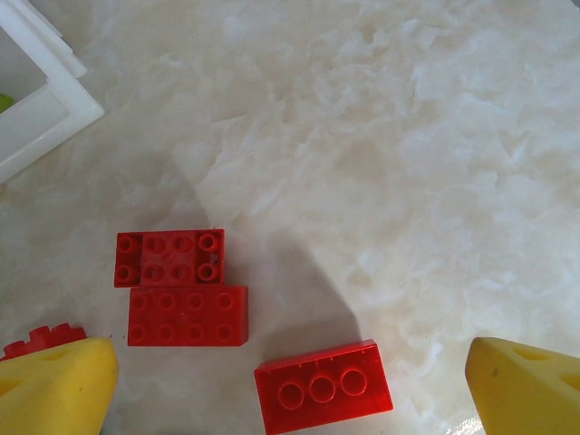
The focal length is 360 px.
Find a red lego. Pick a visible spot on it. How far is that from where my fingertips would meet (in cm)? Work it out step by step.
Where the fingertips would meet: pixel (292, 356), depth ≈ 9.3 cm
Red lego: pixel (337, 384), depth ≈ 17.9 cm
Forward = object depth - fingertip depth = 17.9 - 9.3 = 8.6 cm
Right of the fingertips ≈ 2.3 cm
Down from the fingertips ≈ 4.7 cm
Straight-line distance = sqrt(forward^2 + right^2 + down^2) = sqrt(8.6^2 + 2.3^2 + 4.7^2) = 10.1 cm
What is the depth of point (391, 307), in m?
0.201
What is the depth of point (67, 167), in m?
0.239
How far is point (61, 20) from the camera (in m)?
0.261
